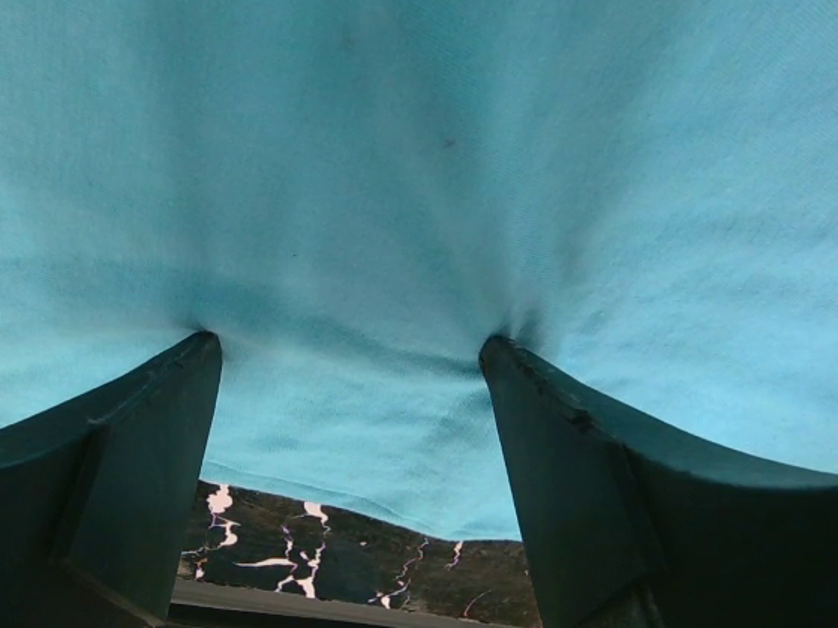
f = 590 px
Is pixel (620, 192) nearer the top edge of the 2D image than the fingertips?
yes

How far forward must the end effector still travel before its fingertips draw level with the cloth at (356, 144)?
approximately 0.011 m

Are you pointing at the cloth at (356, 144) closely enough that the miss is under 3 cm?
no

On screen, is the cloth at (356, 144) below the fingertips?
no

